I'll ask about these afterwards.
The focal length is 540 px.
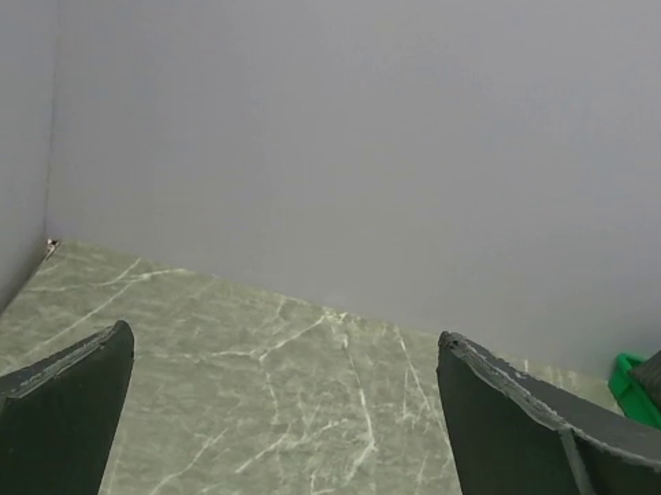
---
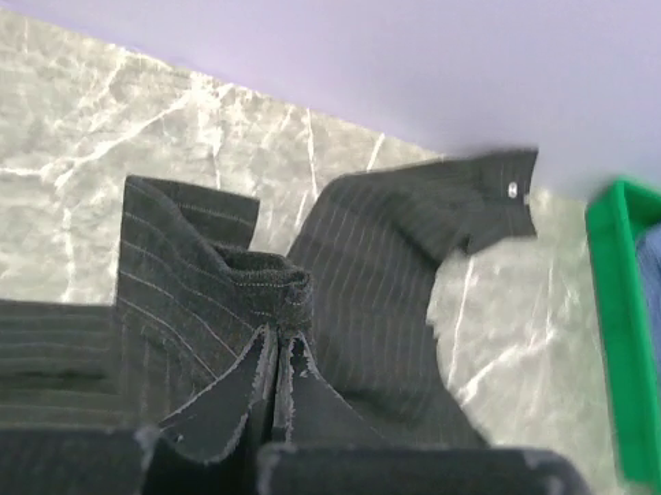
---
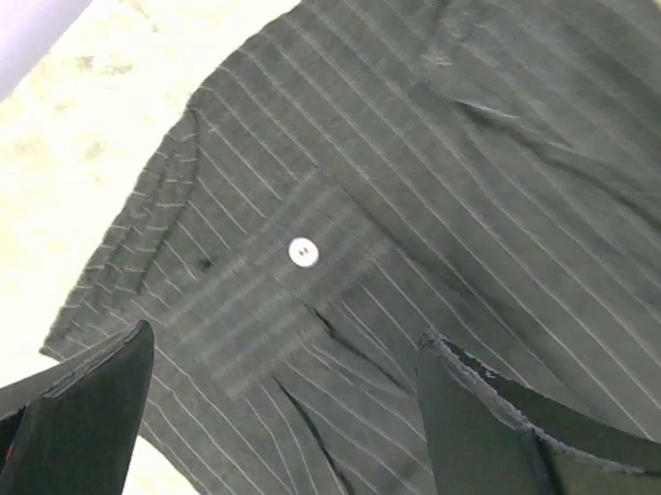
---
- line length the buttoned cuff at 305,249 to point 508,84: 11.1 cm.
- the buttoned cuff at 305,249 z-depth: 24.9 cm.
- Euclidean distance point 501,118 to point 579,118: 2.9 cm.
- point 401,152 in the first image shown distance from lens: 73.6 cm.
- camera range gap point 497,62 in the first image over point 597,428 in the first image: 59.7 cm.
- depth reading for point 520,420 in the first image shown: 9.3 cm.
